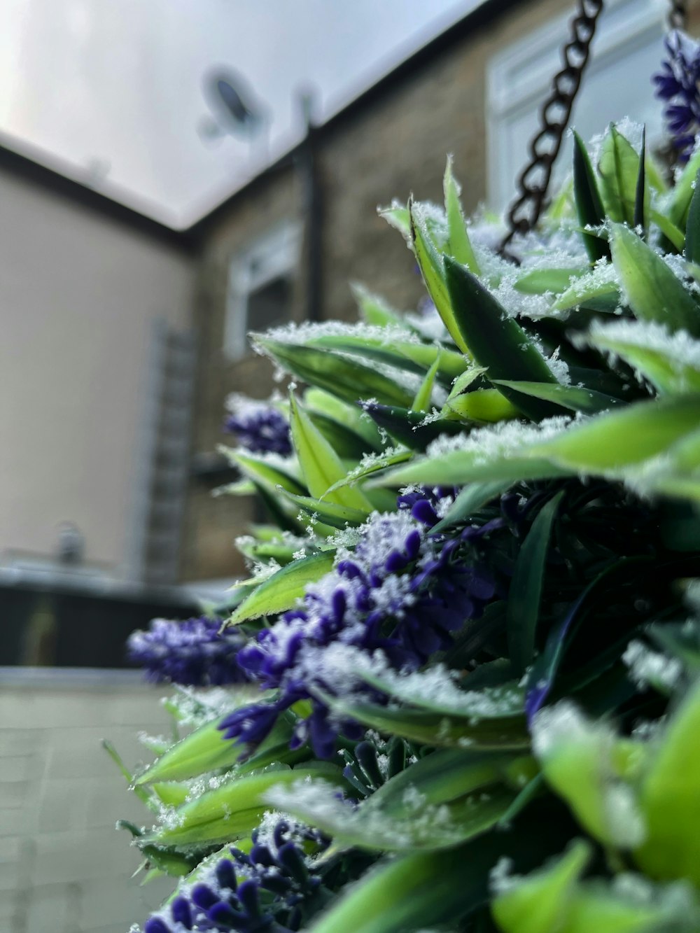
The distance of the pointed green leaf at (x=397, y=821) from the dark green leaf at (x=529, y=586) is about 0.059 metres.
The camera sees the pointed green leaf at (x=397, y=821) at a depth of 0.175 metres.
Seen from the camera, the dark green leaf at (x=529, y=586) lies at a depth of 0.202 metres.
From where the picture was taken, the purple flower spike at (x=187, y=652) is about 0.344 metres away.
